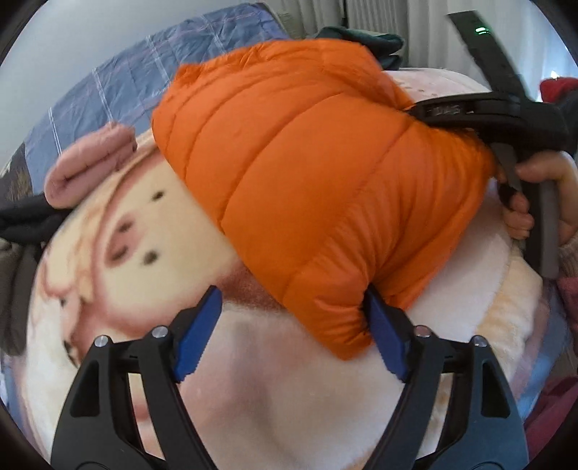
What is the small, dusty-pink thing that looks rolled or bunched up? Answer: It looks like a rolled or folded piece of soft pink cloth.
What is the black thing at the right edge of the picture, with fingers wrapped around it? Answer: It looks like part of a black hand-held gripper, being held by someone's hand.
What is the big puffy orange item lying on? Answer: It is lying on a pale, peach-toned patterned cloth that looks like bedding.
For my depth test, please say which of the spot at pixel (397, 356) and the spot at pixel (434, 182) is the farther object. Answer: the spot at pixel (434, 182)
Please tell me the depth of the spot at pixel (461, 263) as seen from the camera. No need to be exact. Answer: ~116 mm
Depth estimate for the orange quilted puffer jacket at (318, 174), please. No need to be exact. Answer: ~95 mm
